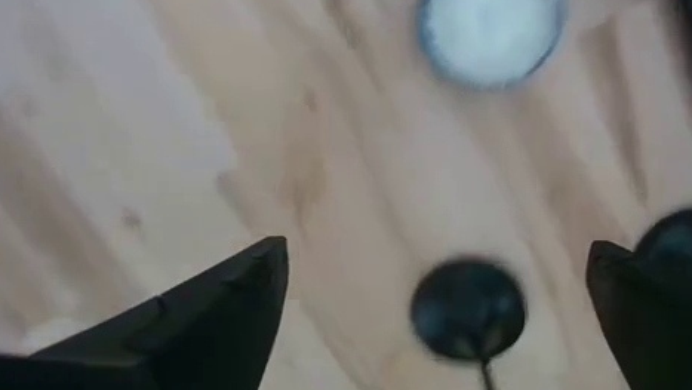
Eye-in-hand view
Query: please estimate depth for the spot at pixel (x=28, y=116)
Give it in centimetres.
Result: 25.9 centimetres, roughly.
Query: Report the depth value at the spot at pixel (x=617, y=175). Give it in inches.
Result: I'd estimate 9.8 inches.
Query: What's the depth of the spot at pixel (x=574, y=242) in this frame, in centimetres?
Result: 26.3 centimetres.
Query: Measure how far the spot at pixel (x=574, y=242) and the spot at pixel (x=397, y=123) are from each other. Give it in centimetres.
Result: Best guess: 12.2 centimetres.
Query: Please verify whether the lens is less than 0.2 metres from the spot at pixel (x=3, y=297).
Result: no
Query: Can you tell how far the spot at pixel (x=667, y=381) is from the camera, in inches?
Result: 3.0 inches, roughly.
